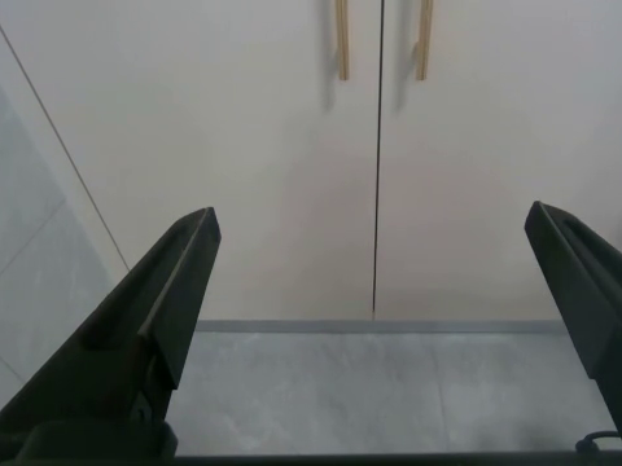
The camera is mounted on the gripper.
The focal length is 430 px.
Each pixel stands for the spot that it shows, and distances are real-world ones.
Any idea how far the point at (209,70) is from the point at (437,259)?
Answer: 40.4 cm
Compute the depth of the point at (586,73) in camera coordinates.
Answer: 42.6 cm
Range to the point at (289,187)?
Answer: 55.6 cm
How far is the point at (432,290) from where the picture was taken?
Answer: 67.8 cm
